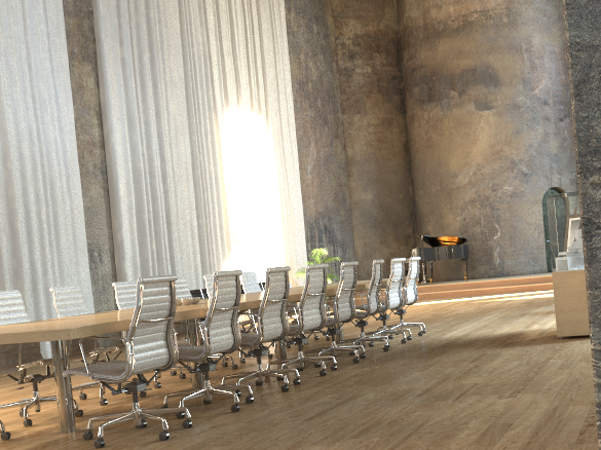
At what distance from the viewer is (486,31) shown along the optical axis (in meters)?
24.0

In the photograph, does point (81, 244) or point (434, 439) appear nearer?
point (434, 439)

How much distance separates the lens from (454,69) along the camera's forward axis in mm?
24394

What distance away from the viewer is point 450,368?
7798 mm

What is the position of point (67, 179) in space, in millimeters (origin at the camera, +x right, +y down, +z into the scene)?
(-3370, -643, 13645)

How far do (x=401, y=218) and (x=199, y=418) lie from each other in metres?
20.2

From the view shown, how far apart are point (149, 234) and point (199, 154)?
2.49 metres

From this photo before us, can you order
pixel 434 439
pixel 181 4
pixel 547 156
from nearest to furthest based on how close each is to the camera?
pixel 434 439
pixel 181 4
pixel 547 156

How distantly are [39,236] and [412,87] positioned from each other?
15062mm

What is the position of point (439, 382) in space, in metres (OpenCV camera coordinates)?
(1.09, 1.24, 6.95)

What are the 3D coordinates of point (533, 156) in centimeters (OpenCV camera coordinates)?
(621, -183, 2381)

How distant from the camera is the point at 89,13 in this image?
15.0 m

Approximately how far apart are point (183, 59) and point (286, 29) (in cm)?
538

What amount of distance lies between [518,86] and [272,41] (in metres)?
6.92

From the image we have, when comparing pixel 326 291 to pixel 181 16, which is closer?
pixel 326 291

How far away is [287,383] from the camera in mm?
7335

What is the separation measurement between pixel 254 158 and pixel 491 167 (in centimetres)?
741

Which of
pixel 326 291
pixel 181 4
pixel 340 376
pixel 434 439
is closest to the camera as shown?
pixel 434 439

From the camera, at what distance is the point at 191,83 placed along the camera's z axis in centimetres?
1746

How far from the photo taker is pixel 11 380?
10790mm

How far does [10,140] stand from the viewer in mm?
12633

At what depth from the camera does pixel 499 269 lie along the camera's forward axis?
2377 centimetres

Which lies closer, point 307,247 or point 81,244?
point 81,244
